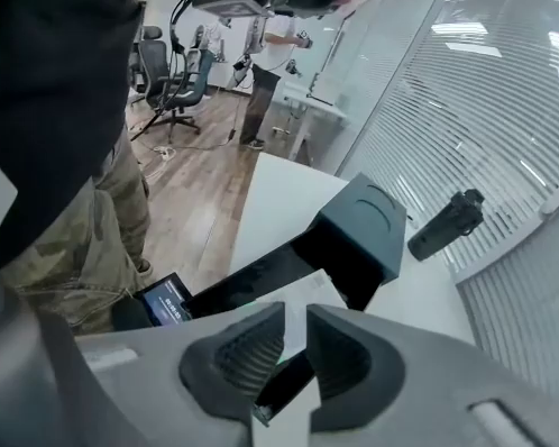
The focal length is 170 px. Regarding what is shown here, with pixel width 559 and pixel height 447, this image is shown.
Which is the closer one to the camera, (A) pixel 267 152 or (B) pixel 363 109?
(B) pixel 363 109

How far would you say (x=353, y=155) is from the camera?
3.709 feet

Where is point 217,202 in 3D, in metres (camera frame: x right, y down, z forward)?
(-0.450, -0.149, 1.188)

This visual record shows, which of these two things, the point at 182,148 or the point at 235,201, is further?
the point at 182,148

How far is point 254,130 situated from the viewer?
171.4 centimetres

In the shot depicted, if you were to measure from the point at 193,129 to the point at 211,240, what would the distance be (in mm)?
1515

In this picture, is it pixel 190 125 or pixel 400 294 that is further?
pixel 190 125

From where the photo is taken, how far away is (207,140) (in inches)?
64.79

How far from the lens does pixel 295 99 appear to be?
48.05 inches

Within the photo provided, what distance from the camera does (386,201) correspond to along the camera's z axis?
31.8 centimetres

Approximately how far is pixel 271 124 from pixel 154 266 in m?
2.48

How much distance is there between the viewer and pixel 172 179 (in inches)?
46.62

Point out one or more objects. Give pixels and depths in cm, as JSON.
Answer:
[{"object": "white package", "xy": [286, 294], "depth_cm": 18.3}, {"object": "teal container", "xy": [372, 219], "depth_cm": 25.7}]

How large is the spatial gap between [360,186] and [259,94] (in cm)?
170.8

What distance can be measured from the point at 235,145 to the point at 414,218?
1804mm

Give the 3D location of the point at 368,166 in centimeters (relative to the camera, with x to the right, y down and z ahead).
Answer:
(54.4, -34.9, 92.9)

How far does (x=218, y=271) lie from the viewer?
898 mm

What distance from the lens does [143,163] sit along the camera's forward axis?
1.18 meters
